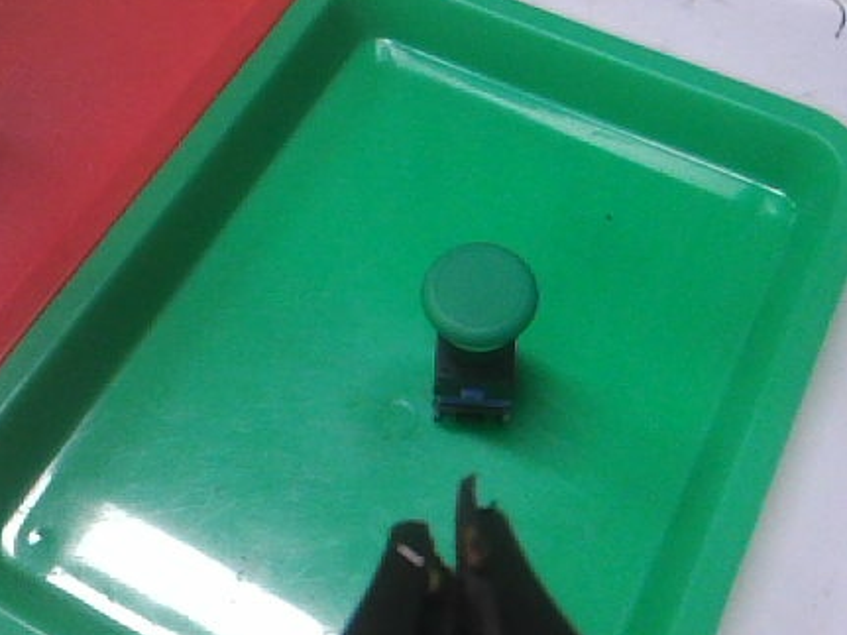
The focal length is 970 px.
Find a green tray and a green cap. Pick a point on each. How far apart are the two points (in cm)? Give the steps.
Green tray: at (158, 508), depth: about 35.4 cm
Green cap: at (482, 293), depth: about 31.1 cm
Difference across the image: about 13.9 cm
Depth difference = 35.4 - 31.1 = 4.3 cm
Distance = sqrt(difference across the image^2 + depth difference^2) = sqrt(13.9^2 + 4.3^2) = 14.5 cm
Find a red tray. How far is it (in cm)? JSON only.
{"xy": [50, 26], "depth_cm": 46.5}
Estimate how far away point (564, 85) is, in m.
0.435
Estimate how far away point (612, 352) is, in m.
0.384
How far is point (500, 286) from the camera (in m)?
0.313
